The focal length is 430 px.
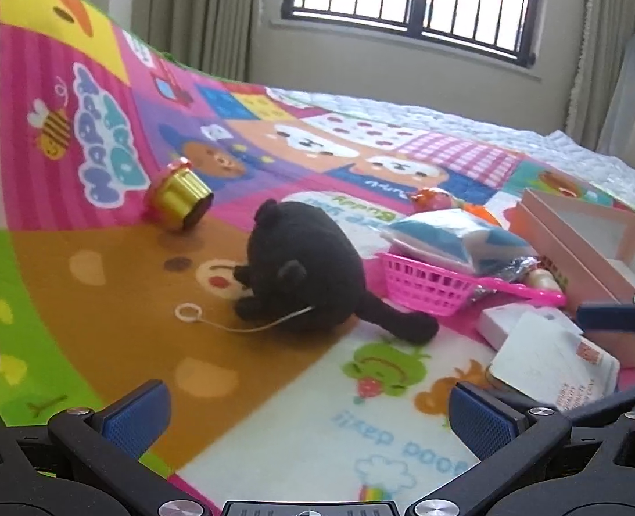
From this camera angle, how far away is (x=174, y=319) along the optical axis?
10.09 inches

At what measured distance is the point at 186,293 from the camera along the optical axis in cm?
28.3

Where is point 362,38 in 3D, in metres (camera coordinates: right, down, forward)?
(0.226, -1.084, 1.955)

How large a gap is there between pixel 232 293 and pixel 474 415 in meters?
0.210

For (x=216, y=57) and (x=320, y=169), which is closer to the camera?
(x=320, y=169)

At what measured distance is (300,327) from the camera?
259 millimetres

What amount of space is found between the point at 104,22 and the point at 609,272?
22.91 inches

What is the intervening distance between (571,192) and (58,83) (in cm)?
74.7

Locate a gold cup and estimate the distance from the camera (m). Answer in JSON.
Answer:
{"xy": [179, 196], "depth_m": 0.337}

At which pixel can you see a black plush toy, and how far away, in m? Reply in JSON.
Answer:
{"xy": [301, 265], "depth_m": 0.238}

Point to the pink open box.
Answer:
[615, 257]

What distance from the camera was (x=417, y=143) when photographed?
735 mm

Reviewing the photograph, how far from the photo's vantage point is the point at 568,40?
1.901m

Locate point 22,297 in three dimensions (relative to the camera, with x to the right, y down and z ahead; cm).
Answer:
(-17.1, 2.1, 21.0)

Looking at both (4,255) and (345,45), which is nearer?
(4,255)

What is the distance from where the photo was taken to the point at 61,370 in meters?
0.193

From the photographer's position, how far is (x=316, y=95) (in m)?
1.222

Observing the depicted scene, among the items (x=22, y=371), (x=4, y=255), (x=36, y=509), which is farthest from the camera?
(x=4, y=255)

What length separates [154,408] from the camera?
0.387ft

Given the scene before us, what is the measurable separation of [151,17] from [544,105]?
2.079 metres
